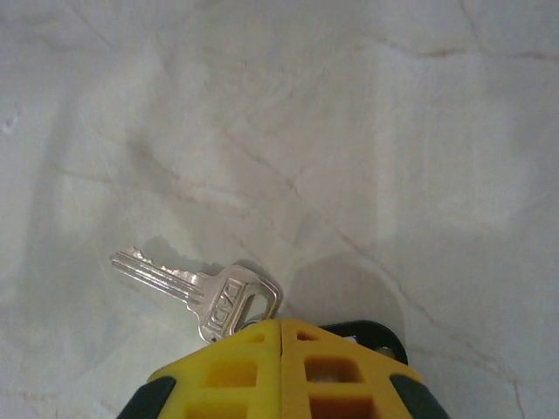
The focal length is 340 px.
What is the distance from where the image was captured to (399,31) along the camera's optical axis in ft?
0.336

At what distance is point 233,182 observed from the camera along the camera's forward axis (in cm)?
11.0

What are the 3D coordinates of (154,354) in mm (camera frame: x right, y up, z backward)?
(-39, -46, -110)

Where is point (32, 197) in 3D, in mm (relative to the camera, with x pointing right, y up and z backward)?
(-93, 5, -130)

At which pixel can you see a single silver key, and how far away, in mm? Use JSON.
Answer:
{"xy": [196, 283], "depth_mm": 109}

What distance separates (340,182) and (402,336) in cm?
4.6

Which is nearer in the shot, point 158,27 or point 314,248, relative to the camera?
point 314,248

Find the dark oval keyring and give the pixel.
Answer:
(377, 332)

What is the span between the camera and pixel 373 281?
0.315 feet

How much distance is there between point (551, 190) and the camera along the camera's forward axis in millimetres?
88

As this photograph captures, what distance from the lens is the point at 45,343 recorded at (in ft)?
0.397

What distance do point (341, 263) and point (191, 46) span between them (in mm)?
90

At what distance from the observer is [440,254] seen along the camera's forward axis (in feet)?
0.304

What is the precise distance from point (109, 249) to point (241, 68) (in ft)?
0.252

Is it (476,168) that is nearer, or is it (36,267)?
(476,168)

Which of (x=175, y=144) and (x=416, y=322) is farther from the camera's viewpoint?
(x=175, y=144)

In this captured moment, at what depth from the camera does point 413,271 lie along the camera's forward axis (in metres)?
0.094

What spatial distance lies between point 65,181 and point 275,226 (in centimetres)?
8.3

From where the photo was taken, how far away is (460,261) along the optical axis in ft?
0.299
